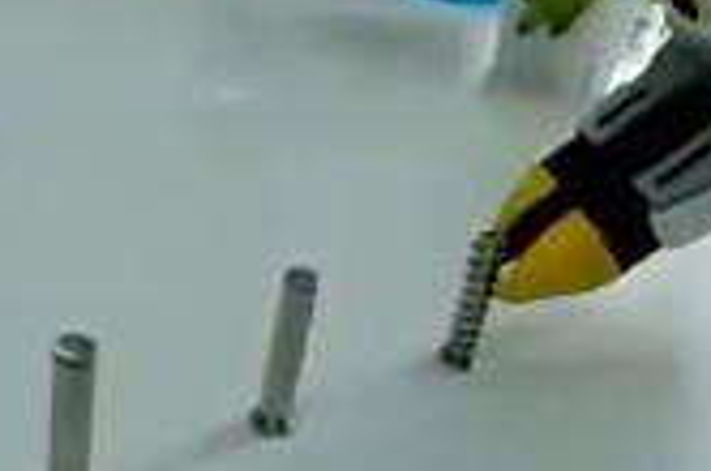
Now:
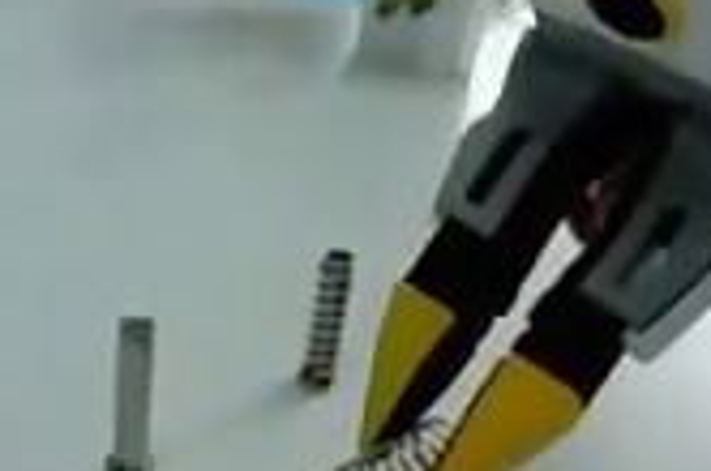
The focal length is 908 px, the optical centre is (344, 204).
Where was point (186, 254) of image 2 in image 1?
[327, 235]
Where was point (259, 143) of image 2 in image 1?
[396, 142]
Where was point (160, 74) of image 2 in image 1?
[298, 71]
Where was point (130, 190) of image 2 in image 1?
[272, 172]
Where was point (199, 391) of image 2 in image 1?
[342, 359]
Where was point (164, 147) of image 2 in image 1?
[305, 137]
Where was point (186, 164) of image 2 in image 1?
[325, 154]
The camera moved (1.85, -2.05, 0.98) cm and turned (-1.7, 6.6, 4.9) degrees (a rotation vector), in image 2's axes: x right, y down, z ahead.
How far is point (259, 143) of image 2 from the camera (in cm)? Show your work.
In image 1: (396, 142)
Lens distortion: small
With the camera's turn undone = (396, 142) rotated by (1.7, -6.6, -4.9) degrees = (285, 115)
Disparity in y = 115 - 143 = -28 px
Pixels from centre = 115 - 204 = -89 px
Depth = (focal length * move down - pixels from centre * move ahead) / disparity = (908 * (-2.05) - (-89) * 0.98) / (-28) = (-1861.4 - (-87.22)) / (-28) = -1774.18 / (-28) = 63.4 cm
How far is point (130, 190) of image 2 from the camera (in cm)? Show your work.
In image 1: (272, 172)
Lens distortion: small
With the camera's turn undone = (272, 172) rotated by (1.7, -6.6, -4.9) degrees = (162, 155)
Disparity in y = 155 - 190 = -35 px
Pixels from centre = 155 - 204 = -49 px
Depth = (focal length * move down - pixels from centre * move ahead) / disparity = (908 * (-2.05) - (-49) * 0.98) / (-35) = (-1861.4 - (-48.02)) / (-35) = -1813.38 / (-35) = 51.8 cm
